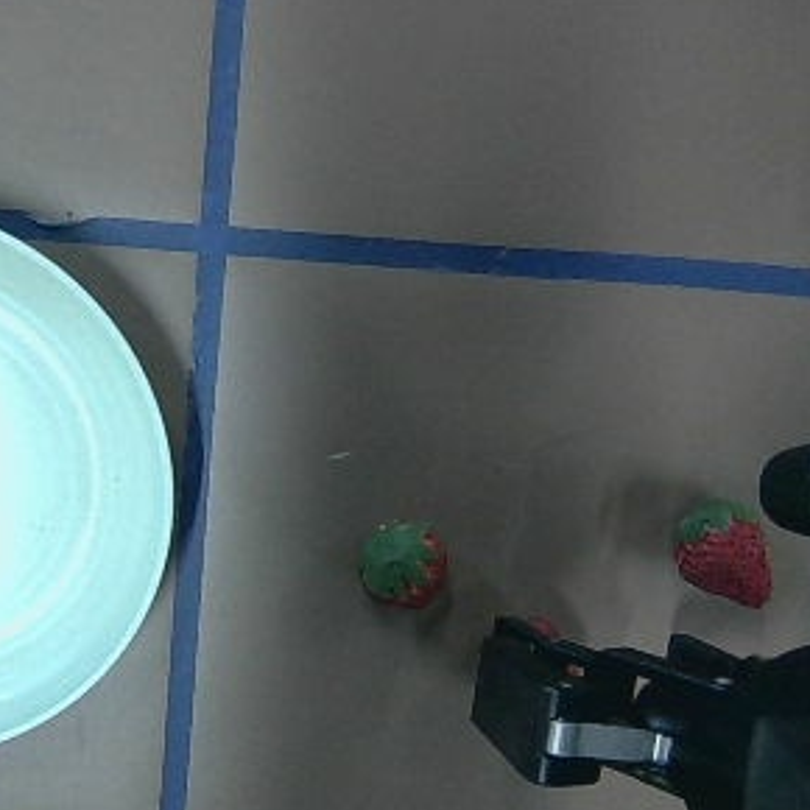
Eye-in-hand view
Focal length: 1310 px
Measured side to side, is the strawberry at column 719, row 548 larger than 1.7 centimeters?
Yes
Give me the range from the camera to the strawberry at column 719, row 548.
44 centimeters
